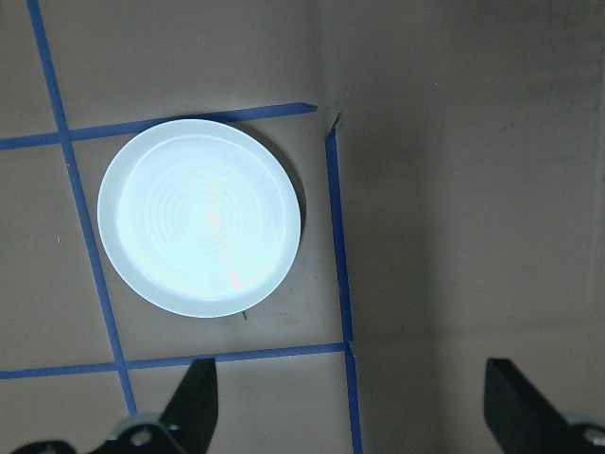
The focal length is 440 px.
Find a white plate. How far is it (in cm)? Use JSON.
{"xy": [198, 205], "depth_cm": 40.0}
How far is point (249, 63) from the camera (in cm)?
37.0
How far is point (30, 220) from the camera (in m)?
0.414
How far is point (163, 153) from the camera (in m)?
0.387
